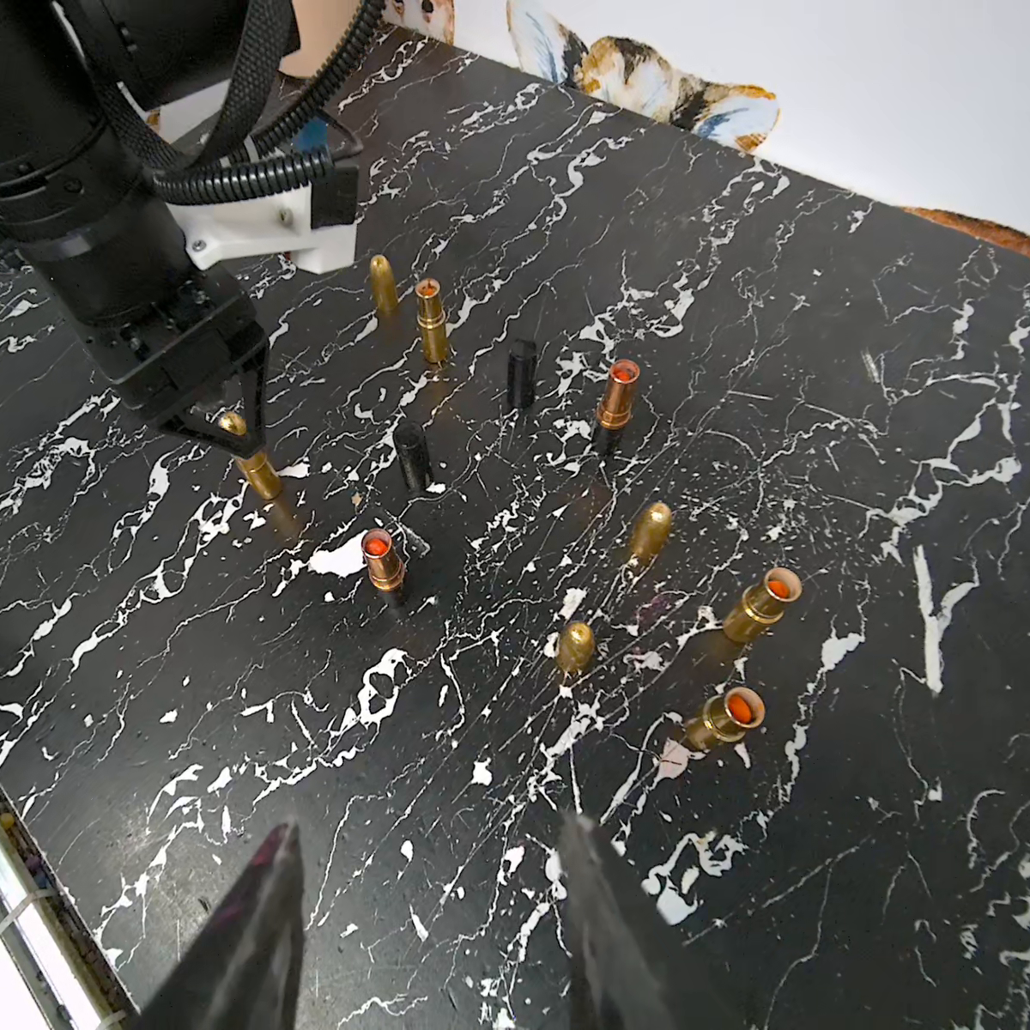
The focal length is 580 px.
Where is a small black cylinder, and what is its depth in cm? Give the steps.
Pixel: (406, 438)
Endpoints: (404, 424), (424, 490)
Size in the image = √((424 - 404)² + (490 - 424)²) = 69 px
Actual size ≈ 4.3 cm
Distance = focal length · actual size / size in the image = 580 · 4.3 / 69 = 36.1 cm
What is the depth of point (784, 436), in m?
0.374
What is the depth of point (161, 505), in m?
0.399
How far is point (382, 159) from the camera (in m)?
0.547
